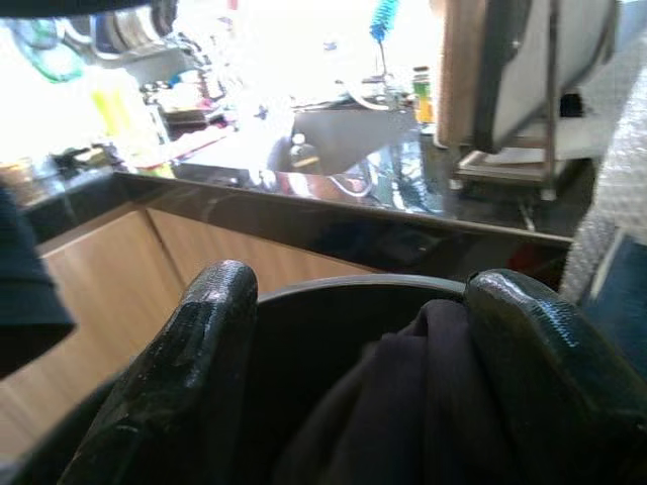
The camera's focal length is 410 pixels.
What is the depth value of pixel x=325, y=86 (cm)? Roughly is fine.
125 centimetres.

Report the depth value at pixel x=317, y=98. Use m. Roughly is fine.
1.29 metres.

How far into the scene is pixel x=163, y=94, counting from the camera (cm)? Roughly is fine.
145 centimetres.

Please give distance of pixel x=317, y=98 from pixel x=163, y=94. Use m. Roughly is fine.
0.57 metres.

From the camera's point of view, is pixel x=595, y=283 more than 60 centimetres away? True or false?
False.

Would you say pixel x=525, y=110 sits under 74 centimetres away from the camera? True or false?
True.

